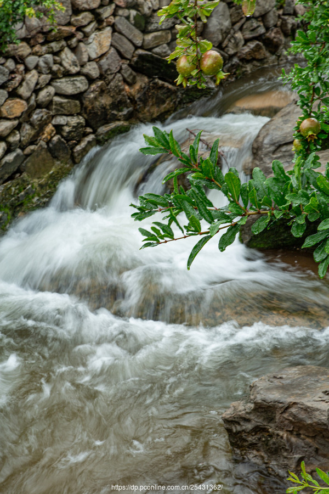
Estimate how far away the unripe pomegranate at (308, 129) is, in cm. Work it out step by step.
Endpoints: (309, 117), (309, 140)
Real size ≈ 10.3 cm
Size in pixels = 140 − 117 = 23 px
Focal length ≈ 360 px
Distance = focal length × real size ÷ size in pixels = 360 × 10.3 ÷ 23 = 161.2 cm
